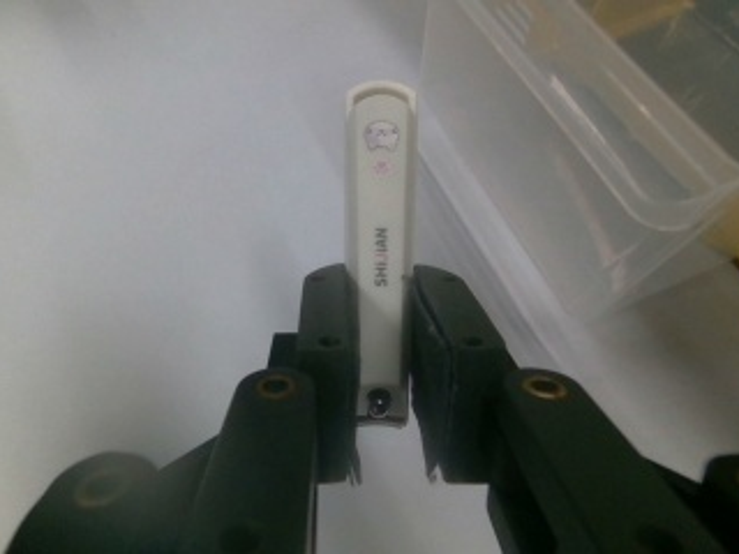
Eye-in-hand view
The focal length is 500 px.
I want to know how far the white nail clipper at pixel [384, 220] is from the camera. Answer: I'd say 8.5 cm.
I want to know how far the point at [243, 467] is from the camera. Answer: I'd say 5.4 cm.
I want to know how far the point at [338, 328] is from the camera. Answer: I'd say 7.9 cm.
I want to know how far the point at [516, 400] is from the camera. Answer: I'd say 6.8 cm.
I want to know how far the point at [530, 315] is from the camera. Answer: I'd say 19.0 cm.
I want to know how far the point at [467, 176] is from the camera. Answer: I'd say 21.7 cm.
